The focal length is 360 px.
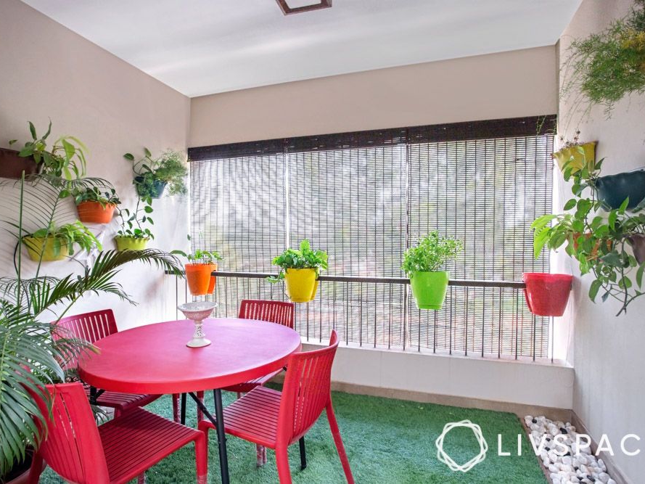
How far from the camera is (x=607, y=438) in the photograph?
2.05m

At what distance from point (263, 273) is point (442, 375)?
1775 mm

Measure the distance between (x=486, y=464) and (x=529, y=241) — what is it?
1.65 metres

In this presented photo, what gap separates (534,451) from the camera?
7.27 feet

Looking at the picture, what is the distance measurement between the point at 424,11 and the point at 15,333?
2825 mm

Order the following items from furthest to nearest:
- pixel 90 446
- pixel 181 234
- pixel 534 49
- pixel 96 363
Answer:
pixel 181 234, pixel 534 49, pixel 96 363, pixel 90 446

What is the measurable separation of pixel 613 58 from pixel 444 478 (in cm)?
217

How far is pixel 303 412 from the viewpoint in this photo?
1.60 meters

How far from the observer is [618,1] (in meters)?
1.88

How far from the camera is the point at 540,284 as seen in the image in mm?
2491

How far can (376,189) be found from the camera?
10.5 feet

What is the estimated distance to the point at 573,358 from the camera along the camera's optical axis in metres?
2.58

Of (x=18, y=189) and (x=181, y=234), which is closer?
(x=18, y=189)

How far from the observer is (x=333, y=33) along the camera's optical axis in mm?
2612

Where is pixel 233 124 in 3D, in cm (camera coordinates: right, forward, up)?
(-90, 360, 119)

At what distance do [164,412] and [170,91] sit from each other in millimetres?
2880

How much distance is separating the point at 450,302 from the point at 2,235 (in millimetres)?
3154

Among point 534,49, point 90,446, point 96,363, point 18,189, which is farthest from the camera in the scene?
point 534,49

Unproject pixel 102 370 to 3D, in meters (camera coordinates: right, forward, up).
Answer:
(-0.96, 1.55, -0.56)

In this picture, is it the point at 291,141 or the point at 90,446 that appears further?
the point at 291,141

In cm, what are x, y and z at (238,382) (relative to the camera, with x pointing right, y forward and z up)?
(-36, 154, -61)

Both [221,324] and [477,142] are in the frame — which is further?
[477,142]

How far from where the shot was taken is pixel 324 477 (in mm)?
1984
